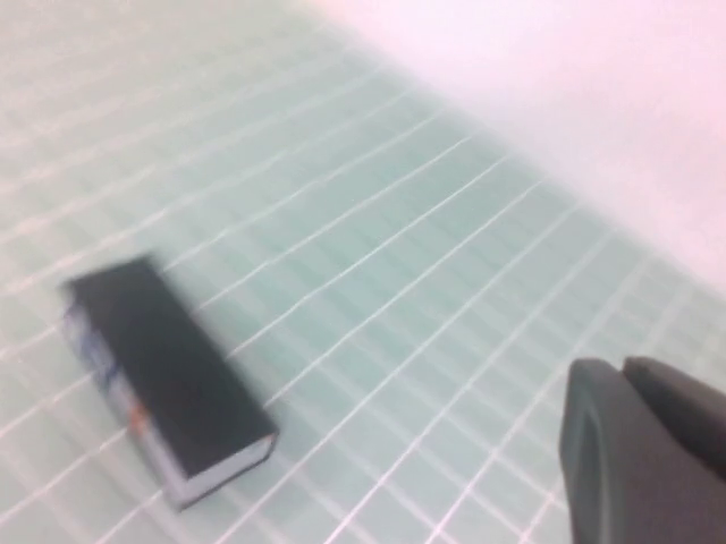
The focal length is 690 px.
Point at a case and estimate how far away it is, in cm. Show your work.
Position in the image: (171, 367)
Edges: (98, 269), (231, 478)
Size in the image = sqrt((231 - 98)^2 + (478 - 269)^2) = 248 px
Physical size: about 17.0 cm
Distance from the camera = focal length * physical size / size in the image = 690 * 17.0 / 248 = 47.3 cm
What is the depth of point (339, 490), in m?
0.459
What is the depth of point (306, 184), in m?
0.670
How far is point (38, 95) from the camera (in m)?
0.657
